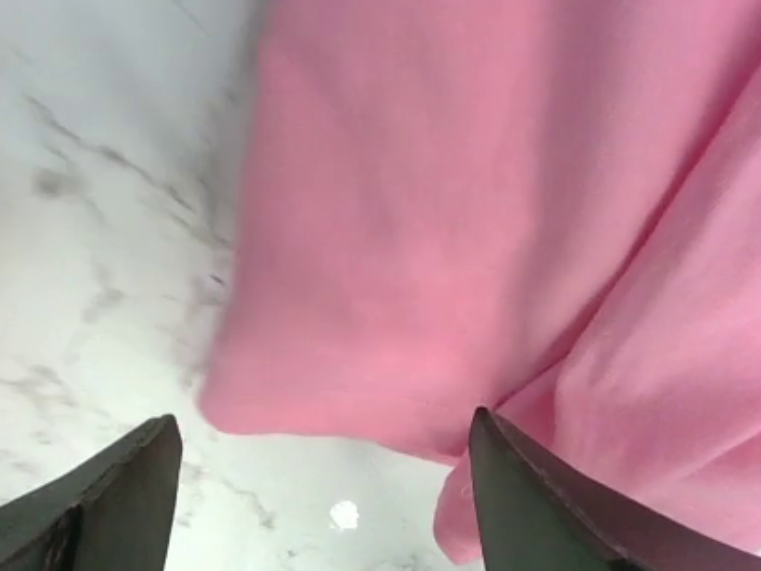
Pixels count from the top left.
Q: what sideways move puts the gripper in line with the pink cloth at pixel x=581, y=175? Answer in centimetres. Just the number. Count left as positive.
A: -6.0
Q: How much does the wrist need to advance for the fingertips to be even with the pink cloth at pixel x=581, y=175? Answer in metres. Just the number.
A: 0.055
